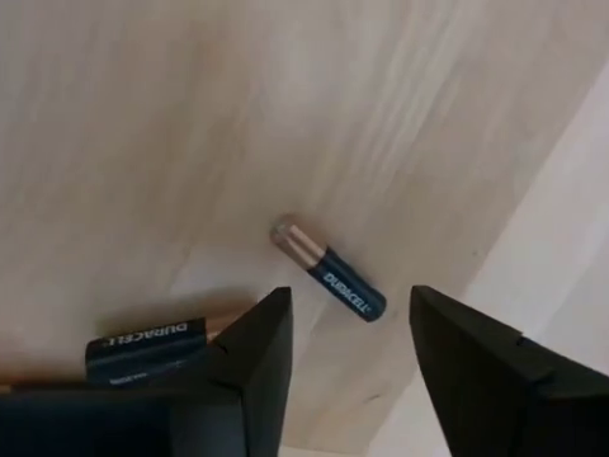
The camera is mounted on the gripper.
Query: What's the distance to the spot at pixel column 199, row 263 from the camera position? Round it.
Result: 11 centimeters
Query: I want to know how far the spot at pixel column 327, row 269 is from the camera. Round it.
Result: 12 centimeters
Query: Check: the spot at pixel column 5, row 268 nearer than 24 centimeters to camera? Write 1 for yes and 0 for no.
Result: 1
Query: Estimate the camera's range to the spot at pixel column 525, row 80. Round it.
Result: 12 centimeters
Query: Please report the distance between the lens and the spot at pixel column 424, row 198. Round it.
Result: 12 centimeters
Query: Let me know the depth of the spot at pixel column 56, row 381. Round it.
Result: 12 centimeters
